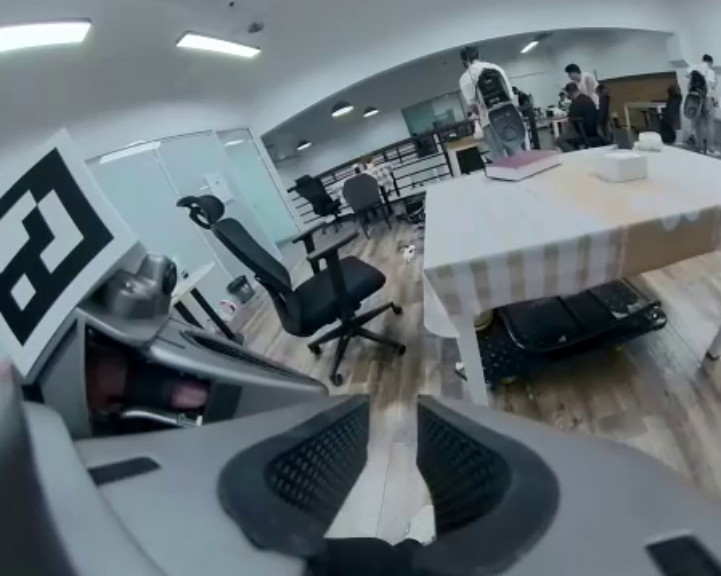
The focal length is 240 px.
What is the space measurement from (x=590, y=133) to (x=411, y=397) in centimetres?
388.0

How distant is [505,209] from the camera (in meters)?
0.544

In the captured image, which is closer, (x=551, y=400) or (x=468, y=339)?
(x=468, y=339)

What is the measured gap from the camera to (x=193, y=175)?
2.773 meters

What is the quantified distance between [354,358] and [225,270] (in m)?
2.510

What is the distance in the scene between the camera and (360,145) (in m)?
4.578

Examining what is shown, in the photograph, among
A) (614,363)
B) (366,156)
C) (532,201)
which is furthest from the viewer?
(366,156)

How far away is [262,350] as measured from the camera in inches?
79.49

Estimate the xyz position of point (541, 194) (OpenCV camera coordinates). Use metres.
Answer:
(0.492, -0.258, 0.529)

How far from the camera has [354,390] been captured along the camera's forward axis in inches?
48.67

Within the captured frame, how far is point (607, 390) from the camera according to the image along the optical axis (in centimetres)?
62.2

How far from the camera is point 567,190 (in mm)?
494

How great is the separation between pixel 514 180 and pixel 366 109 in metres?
4.650

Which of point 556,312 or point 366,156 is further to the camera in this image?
point 366,156

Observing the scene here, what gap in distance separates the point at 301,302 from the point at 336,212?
318.8cm

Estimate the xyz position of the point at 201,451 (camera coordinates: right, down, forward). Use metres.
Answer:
(-0.046, 0.046, 0.057)

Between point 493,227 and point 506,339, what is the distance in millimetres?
601

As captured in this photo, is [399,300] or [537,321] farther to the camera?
[399,300]

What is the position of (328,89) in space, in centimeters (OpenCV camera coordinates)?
(-62.2, -325.3, 333.2)

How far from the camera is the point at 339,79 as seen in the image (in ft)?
10.508

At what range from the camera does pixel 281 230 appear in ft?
15.320

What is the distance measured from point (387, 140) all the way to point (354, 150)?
0.732 m

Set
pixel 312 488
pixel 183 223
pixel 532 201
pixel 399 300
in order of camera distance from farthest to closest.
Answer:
pixel 183 223 → pixel 399 300 → pixel 532 201 → pixel 312 488
